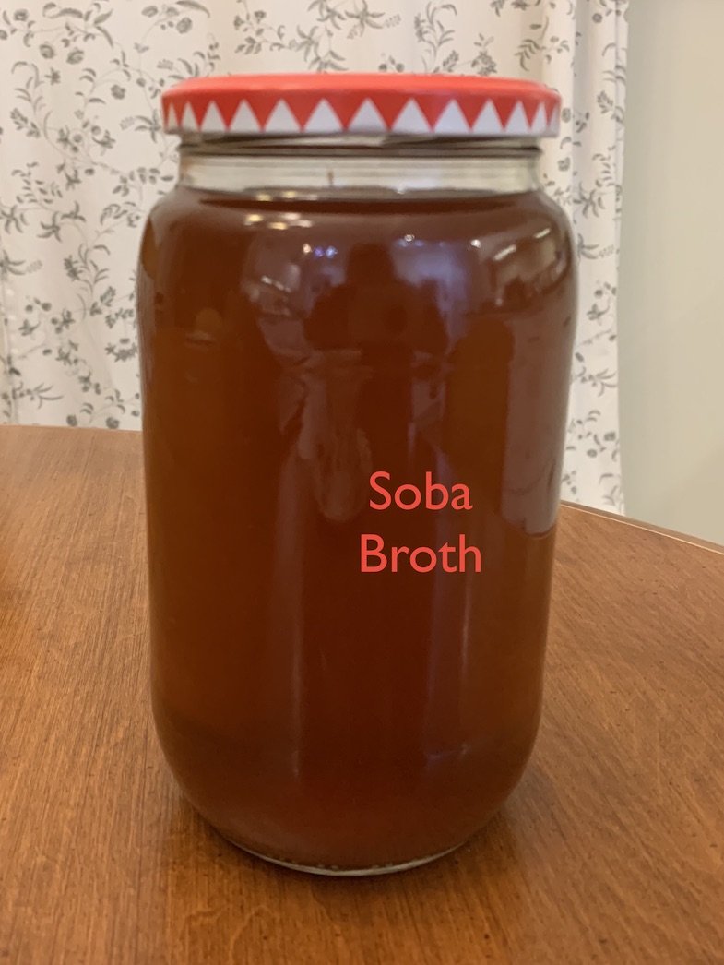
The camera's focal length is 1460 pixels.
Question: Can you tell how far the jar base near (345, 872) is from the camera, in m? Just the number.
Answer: 0.404

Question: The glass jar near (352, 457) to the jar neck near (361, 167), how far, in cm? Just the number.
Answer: 7.3

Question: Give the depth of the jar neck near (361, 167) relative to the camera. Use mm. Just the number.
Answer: 368

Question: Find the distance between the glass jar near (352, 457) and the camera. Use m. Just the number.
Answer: 0.369

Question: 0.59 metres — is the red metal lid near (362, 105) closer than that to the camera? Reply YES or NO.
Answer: YES.

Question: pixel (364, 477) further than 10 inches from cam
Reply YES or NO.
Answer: YES.

